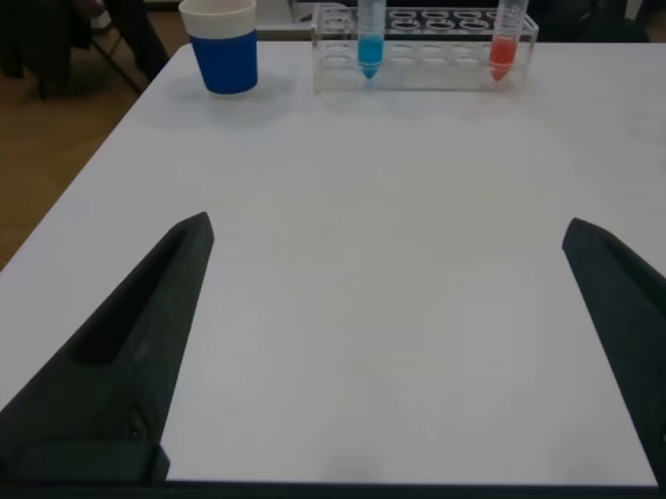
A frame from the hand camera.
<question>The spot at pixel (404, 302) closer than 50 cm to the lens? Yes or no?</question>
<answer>Yes.</answer>
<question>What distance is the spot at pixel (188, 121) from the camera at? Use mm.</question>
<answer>464 mm.</answer>
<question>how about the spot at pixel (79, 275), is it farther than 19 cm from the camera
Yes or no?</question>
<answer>Yes.</answer>
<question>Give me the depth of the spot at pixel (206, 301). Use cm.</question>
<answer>28.9 cm.</answer>
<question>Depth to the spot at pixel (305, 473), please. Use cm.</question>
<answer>21.3 cm.</answer>
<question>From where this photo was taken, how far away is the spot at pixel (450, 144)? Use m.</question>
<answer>0.422 m.</answer>
